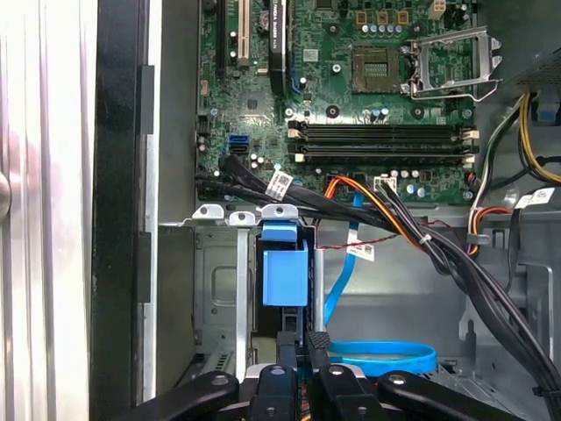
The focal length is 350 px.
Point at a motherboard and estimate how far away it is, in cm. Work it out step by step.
Location: (314, 92)
Endpoints: (198, 102), (473, 102)
Size in pixels = 473 - 198 = 275 px
True size: about 24.1 cm
Depth = focal length * true size / size in pixels = 350 * 24.1 / 275 = 30.7 cm
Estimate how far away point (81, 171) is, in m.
0.33
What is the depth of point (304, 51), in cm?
30.9
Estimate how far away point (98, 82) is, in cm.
15.1
